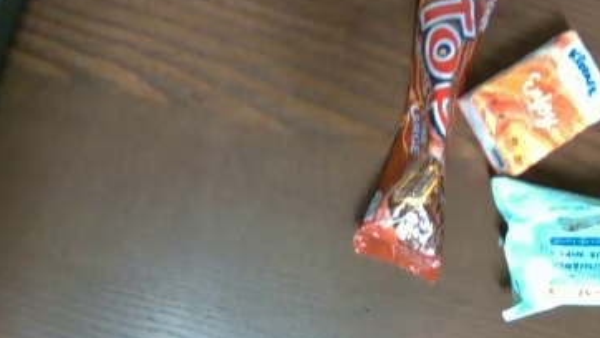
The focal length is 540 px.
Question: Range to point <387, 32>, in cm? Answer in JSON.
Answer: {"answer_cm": 32.6}

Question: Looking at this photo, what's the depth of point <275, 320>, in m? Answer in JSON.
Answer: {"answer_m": 0.319}

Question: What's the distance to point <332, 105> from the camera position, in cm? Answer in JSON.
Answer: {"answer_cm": 32.4}

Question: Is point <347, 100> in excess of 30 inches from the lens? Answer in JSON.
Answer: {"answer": false}

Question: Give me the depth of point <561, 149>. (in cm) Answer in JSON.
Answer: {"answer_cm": 32.4}

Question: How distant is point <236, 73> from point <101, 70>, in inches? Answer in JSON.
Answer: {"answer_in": 3.1}

